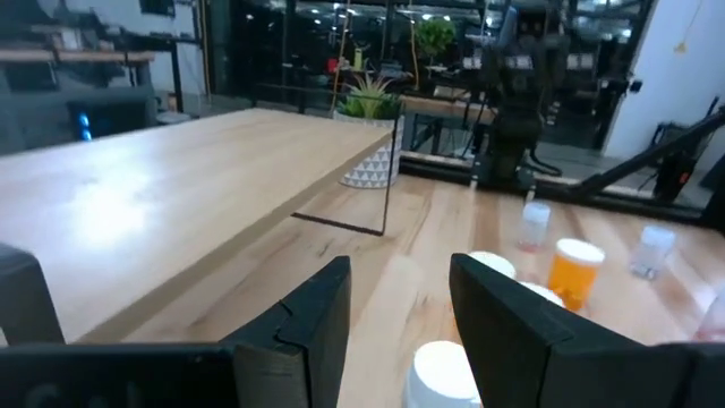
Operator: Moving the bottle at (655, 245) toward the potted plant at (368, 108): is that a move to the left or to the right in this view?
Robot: left
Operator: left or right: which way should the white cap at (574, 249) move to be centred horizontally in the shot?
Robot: left
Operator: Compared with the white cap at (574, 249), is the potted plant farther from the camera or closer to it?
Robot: farther
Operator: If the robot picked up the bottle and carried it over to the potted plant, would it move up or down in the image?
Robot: up
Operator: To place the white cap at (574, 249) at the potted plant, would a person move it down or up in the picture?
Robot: up
